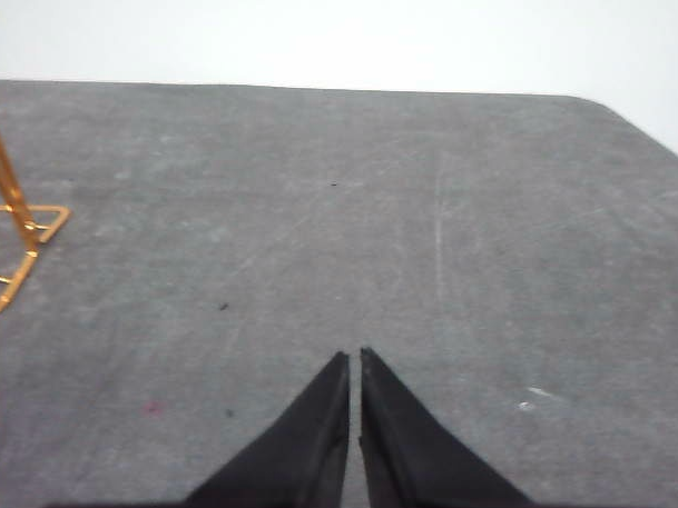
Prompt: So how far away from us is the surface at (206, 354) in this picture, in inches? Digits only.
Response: 10.9

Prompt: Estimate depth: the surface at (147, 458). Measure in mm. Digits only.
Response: 225

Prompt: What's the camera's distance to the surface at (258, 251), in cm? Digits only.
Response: 35.8

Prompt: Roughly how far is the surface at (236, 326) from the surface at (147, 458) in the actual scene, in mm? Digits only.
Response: 88

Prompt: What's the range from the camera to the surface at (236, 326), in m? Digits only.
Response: 0.295

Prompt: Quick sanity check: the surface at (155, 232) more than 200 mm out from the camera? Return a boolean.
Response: true

